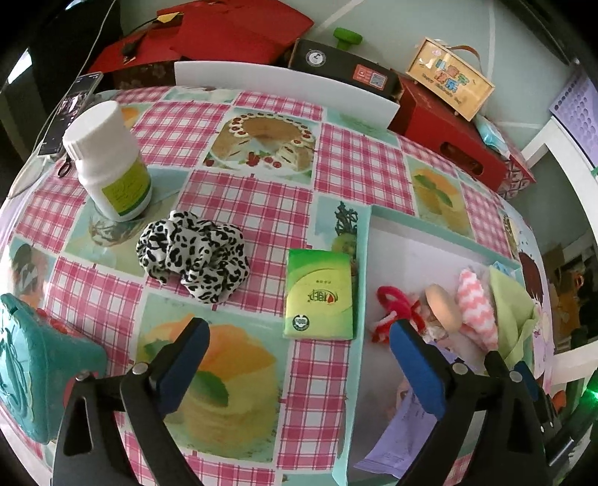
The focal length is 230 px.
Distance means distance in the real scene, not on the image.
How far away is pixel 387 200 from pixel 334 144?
0.095 metres

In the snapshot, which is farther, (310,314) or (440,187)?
(440,187)

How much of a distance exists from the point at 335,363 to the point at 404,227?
0.467ft

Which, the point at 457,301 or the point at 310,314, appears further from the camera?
the point at 457,301

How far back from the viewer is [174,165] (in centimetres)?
20.0

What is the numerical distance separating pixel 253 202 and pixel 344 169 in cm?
11.1

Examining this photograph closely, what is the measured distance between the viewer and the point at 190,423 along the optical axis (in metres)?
0.119

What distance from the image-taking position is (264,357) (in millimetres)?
151

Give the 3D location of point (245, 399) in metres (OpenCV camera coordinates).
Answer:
(-0.037, 0.100, 0.136)

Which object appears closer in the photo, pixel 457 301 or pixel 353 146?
pixel 457 301

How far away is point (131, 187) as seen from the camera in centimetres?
14.2

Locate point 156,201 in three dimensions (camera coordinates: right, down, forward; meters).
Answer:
(-0.133, -0.052, 0.182)

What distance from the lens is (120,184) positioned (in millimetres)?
129

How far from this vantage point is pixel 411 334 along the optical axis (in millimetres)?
90

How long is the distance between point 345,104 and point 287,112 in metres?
0.122

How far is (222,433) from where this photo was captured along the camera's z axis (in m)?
0.122

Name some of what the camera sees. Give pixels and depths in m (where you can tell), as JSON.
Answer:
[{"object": "counter", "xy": [239, 187], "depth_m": 0.205}, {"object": "tissue pack", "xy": [320, 295], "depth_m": 0.153}, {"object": "white bottle", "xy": [108, 161]}, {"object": "spotted scrunchie", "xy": [193, 254], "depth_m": 0.138}]

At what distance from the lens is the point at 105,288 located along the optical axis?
0.460ft
